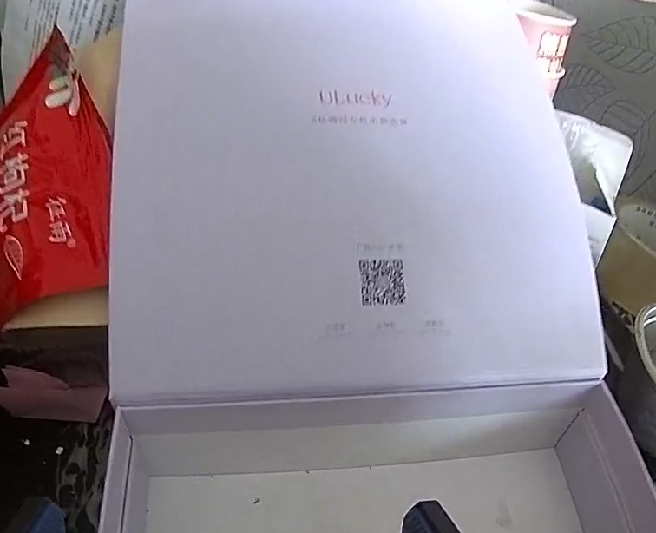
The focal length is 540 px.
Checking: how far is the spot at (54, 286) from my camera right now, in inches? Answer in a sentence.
The z-distance from the camera to the spot at (54, 286) is 8.1 in.
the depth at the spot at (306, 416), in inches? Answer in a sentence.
Measured from the camera, the spot at (306, 416) is 8.3 in away.
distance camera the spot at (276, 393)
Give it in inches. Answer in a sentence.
From the look of it, the spot at (276, 393) is 8.0 in from the camera.
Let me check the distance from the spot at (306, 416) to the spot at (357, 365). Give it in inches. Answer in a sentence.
The distance from the spot at (306, 416) to the spot at (357, 365) is 1.2 in.
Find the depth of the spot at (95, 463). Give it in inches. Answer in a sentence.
The spot at (95, 463) is at a depth of 9.1 in.
